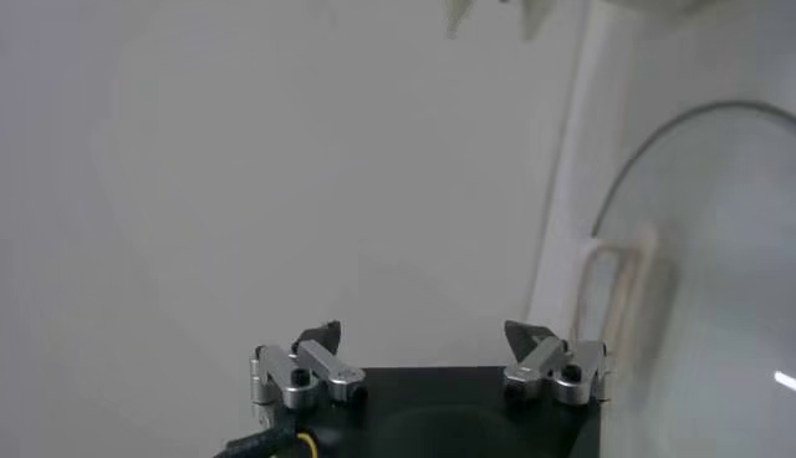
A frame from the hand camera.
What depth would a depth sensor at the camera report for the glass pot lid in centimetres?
approx. 24.9 centimeters

